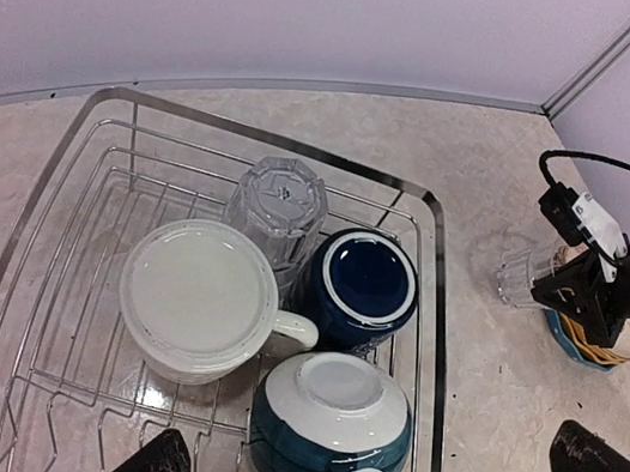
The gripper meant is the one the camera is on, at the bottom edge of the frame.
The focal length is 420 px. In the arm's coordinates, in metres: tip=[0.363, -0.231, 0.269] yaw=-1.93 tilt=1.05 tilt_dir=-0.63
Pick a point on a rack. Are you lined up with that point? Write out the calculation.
Rack: at (71, 399)
Going straight down, the gripper lands at: (232, 461)
Gap right in the image ≈ -0.137 m
Gap up in the image ≈ 0.027 m
Image right, in the arm's axes = (cos(yaw), sin(yaw)) = (cos(-1.93), sin(-1.93)) = (-0.352, -0.936)
Image up, in the arm's axes = (-sin(yaw), cos(yaw)) = (0.936, -0.352)
Move = gap right × image right + gap up × image up = -0.137 × (-0.352, -0.936) + 0.027 × (0.936, -0.352) = (0.073, 0.119) m
Goal = tip + move = (0.363, -0.231) + (0.073, 0.119) = (0.436, -0.112) m
Distance to move = √(0.073² + 0.119²) = 0.140 m
Lined up (within 0.02 m)? 0.140 ≥ 0.02, so no
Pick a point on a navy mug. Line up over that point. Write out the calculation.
Navy mug: at (356, 288)
Going straight down, the gripper lands at: (232, 461)
Gap right in the image ≈ 0.060 m
Gap up in the image ≈ 0.117 m
Image right, in the arm's axes = (cos(yaw), sin(yaw)) = (cos(-1.93), sin(-1.93)) = (-0.352, -0.936)
Image up, in the arm's axes = (-sin(yaw), cos(yaw)) = (0.936, -0.352)
Move = gap right × image right + gap up × image up = 0.060 × (-0.352, -0.936) + 0.117 × (0.936, -0.352) = (0.088, -0.097) m
Goal = tip + move = (0.363, -0.231) + (0.088, -0.097) = (0.451, -0.328) m
Distance to move = √(0.088² + (-0.097)²) = 0.131 m
Lined up before moving (within 0.02 m)? 0.131 ≥ 0.02, so no
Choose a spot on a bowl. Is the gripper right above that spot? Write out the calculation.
Bowl: at (332, 422)
Going straight down, the gripper lands at: (232, 461)
Gap right in the image ≈ 0.040 m
Gap up in the image ≈ 0.025 m
Image right, in the arm's axes = (cos(yaw), sin(yaw)) = (cos(-1.93), sin(-1.93)) = (-0.352, -0.936)
Image up, in the arm's axes = (-sin(yaw), cos(yaw)) = (0.936, -0.352)
Move = gap right × image right + gap up × image up = 0.040 × (-0.352, -0.936) + 0.025 × (0.936, -0.352) = (0.009, -0.046) m
Goal = tip + move = (0.363, -0.231) + (0.009, -0.046) = (0.372, -0.277) m
Distance to move = √(0.009² + (-0.046)²) = 0.047 m
Lined up (within 0.02 m)? 0.047 ≥ 0.02, so no
